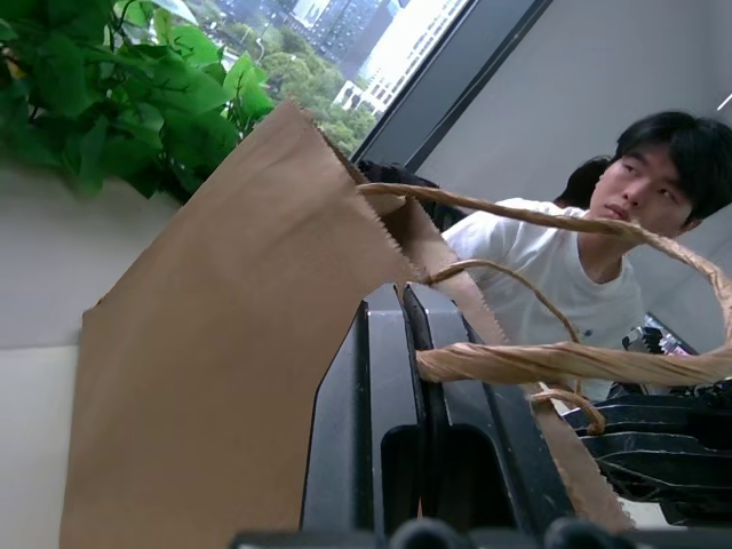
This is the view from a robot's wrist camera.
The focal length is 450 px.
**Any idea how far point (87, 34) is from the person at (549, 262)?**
780 millimeters

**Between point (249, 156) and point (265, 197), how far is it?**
25 millimeters

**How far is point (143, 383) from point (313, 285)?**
80 millimeters

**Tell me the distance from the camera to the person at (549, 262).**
846 millimeters

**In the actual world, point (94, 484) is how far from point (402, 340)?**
140 millimeters

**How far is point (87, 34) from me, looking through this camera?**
293 millimeters

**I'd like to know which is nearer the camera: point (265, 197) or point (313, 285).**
Point (313, 285)

